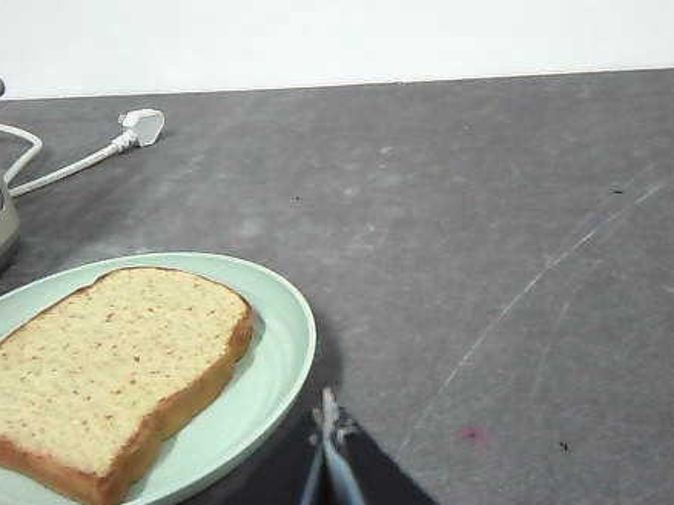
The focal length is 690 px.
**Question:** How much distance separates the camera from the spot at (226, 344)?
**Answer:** 33.5 cm

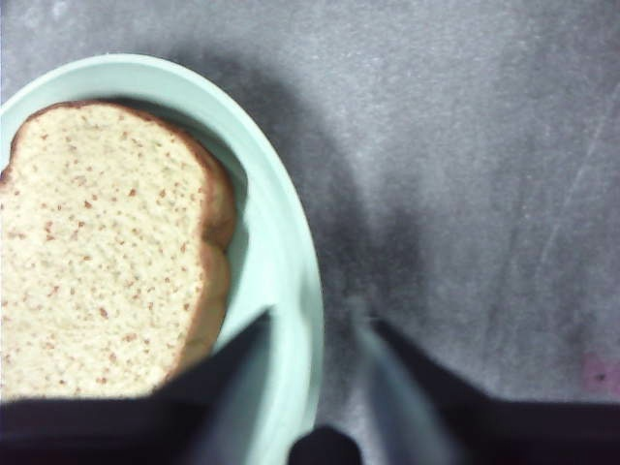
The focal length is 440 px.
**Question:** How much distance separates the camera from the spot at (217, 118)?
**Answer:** 15.5 cm

